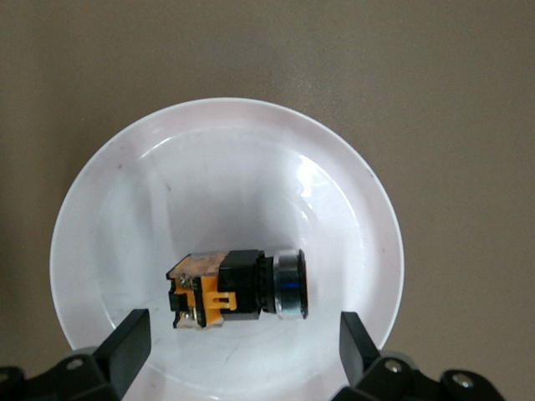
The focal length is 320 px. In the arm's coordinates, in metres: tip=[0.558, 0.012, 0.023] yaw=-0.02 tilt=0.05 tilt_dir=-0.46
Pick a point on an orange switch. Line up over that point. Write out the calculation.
Orange switch: at (238, 288)
Going straight down, the gripper lands at: (248, 319)
Offset right in the image ≈ -0.004 m
Offset up in the image ≈ 0.020 m
Image right, in the arm's axes = (cos(yaw), sin(yaw)) = (cos(-0.02), sin(-0.02)) = (1.000, -0.020)
Image up, in the arm's axes = (-sin(yaw), cos(yaw)) = (0.020, 1.000)
Move = offset right × image right + offset up × image up = -0.004 × (1.000, -0.020) + 0.020 × (0.020, 1.000) = (-0.004, 0.020) m
New position = tip + move = (0.558, 0.012) + (-0.004, 0.020) = (0.554, 0.032) m
Length of the move = √((-0.004)² + 0.020²) = 0.02040 m
Lined up before moving (within 0.02 m)? 0.02040 ≥ 0.02, so no
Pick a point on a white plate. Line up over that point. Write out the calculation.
White plate: at (109, 192)
Going straight down, the gripper lands at: (248, 319)
Offset right in the image ≈ -0.074 m
Offset up in the image ≈ 0.064 m
Image right, in the arm's axes = (cos(yaw), sin(yaw)) = (cos(-0.02), sin(-0.02)) = (1.000, -0.020)
Image up, in the arm's axes = (-sin(yaw), cos(yaw)) = (0.020, 1.000)
Move = offset right × image right + offset up × image up = -0.074 × (1.000, -0.020) + 0.064 × (0.020, 1.000) = (-0.073, 0.065) m
New position = tip + move = (0.558, 0.012) + (-0.073, 0.065) = (0.485, 0.077) m
Length of the move = √((-0.073)² + 0.065²) = 0.098 m
Lined up before moving (within 0.02 m)? 0.098 ≥ 0.02, so no
